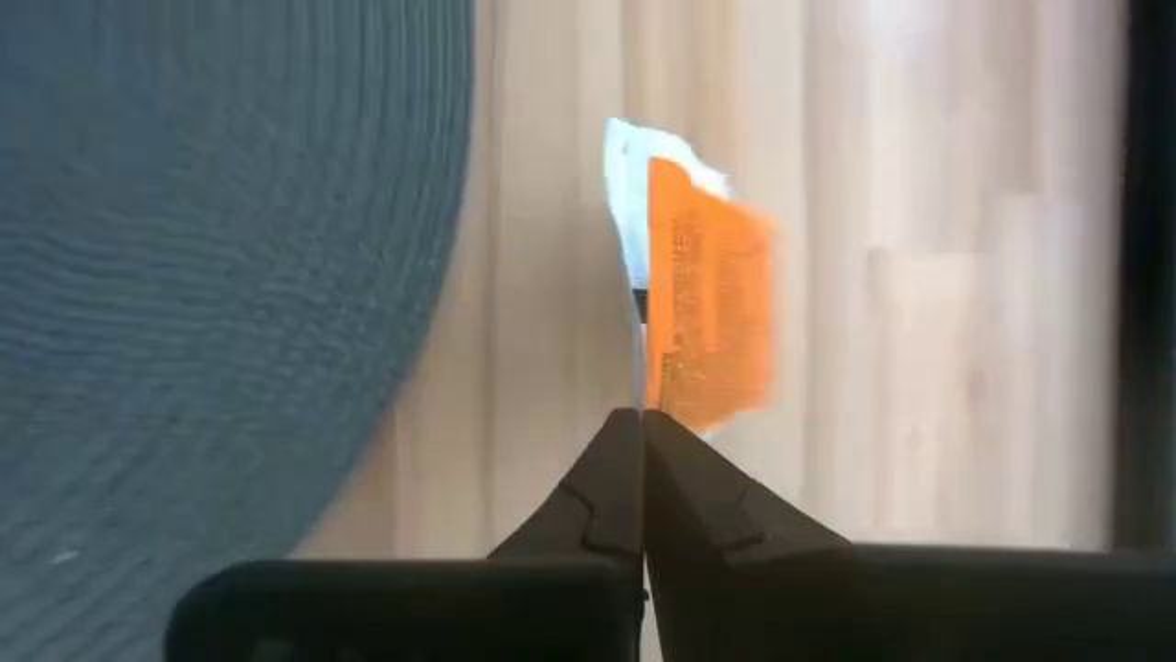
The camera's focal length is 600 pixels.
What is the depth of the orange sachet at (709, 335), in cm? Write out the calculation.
True span ≈ 5.5 cm
Edge pixels: (708, 431), (712, 196)
Span in the image = √((712 − 708)² + (431 − 196)²) = 235 px
Depth = focal length × true span / span in the image = 600 × 5.5 / 235 = 14.0 cm
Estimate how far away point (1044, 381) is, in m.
0.202
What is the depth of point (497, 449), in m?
0.148
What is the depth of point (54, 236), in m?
0.119
